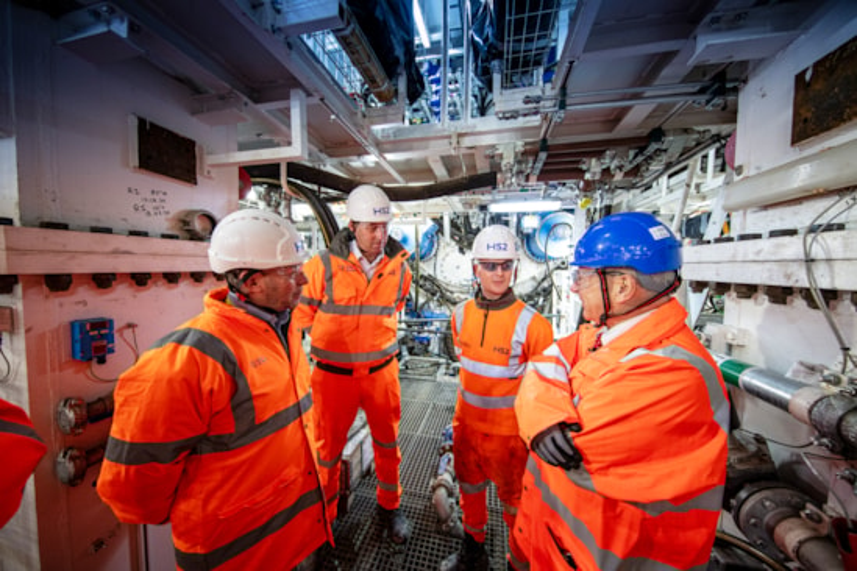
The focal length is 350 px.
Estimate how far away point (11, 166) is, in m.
1.021
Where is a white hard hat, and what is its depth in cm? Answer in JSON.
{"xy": [255, 242], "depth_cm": 101.4}
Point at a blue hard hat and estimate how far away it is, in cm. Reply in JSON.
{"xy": [629, 244], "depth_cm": 92.9}
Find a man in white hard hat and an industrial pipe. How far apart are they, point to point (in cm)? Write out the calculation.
Man in white hard hat: pixel (358, 344), depth: about 161.7 cm
Industrial pipe: pixel (81, 412), depth: about 112.1 cm
Offset in the image plane: about 79.8 cm
Depth offset = 161.7 - 112.1 = 49.6 cm
Straight-line distance = sqrt(offset in the image plane^2 + depth offset^2) = sqrt(79.8^2 + 49.6^2) = 94.0 cm
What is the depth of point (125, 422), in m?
0.827
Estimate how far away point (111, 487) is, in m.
0.843
